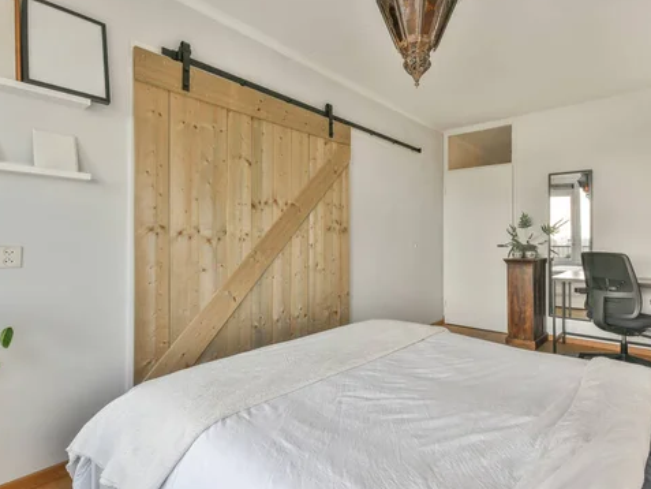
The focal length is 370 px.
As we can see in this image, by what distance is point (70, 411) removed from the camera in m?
1.96

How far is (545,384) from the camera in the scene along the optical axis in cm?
140

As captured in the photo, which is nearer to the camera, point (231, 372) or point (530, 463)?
point (530, 463)

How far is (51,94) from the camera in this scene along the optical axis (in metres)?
1.86

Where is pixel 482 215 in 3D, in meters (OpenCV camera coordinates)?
(1.98, -0.37, 4.59)

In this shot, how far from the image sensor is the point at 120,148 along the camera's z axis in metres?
2.13

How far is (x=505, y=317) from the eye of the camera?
4.38 m

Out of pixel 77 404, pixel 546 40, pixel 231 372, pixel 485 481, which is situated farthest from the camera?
pixel 546 40

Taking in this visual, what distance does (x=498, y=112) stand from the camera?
423 centimetres

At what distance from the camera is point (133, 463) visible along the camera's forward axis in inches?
46.1

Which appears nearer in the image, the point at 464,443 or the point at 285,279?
the point at 464,443

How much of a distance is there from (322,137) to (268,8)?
1.01 meters

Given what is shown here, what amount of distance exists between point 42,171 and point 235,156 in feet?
3.51

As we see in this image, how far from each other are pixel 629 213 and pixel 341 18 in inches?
133

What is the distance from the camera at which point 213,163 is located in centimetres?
248

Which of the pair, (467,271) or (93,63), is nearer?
(93,63)

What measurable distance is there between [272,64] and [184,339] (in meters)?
2.06

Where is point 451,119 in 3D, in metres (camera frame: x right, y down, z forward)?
(1.53, -1.51, 4.48)

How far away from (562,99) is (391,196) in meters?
2.04

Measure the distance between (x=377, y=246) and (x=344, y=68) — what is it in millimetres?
1670

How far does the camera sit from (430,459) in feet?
3.08

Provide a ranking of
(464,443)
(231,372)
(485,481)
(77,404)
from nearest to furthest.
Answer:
(485,481) → (464,443) → (231,372) → (77,404)

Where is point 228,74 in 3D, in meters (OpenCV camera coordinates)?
(-0.64, -1.13, 2.57)
